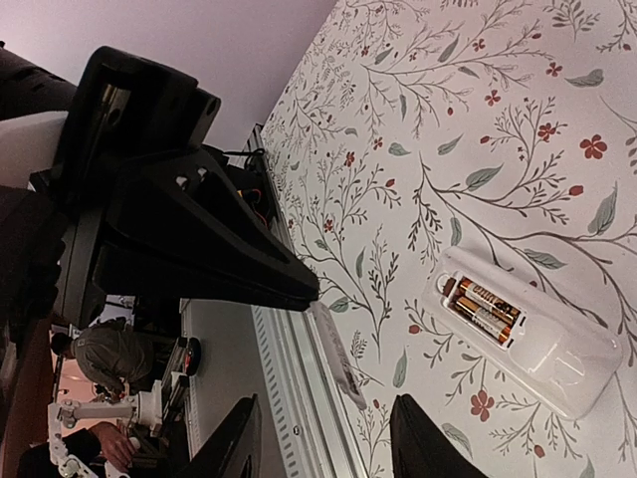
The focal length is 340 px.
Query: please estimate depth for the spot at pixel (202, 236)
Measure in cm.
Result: The estimated depth of the spot at pixel (202, 236) from the camera is 10.1 centimetres.
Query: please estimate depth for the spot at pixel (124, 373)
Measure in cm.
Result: The camera sees the spot at pixel (124, 373) at a depth of 231.4 centimetres.
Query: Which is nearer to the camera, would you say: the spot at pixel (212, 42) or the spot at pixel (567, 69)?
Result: Depth-wise, of the spot at pixel (212, 42) and the spot at pixel (567, 69), the nearer is the spot at pixel (567, 69).
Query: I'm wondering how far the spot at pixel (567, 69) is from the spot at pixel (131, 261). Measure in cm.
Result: Between the spot at pixel (131, 261) and the spot at pixel (567, 69), the distance is 26.5 centimetres.
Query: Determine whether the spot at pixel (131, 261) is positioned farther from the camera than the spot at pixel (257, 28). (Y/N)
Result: N
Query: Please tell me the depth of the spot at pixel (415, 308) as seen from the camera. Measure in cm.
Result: Seen from the camera, the spot at pixel (415, 308) lies at a depth of 24.2 centimetres.
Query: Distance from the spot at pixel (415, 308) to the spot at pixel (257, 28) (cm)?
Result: The direct distance between the spot at pixel (257, 28) and the spot at pixel (415, 308) works out to 60.1 centimetres.
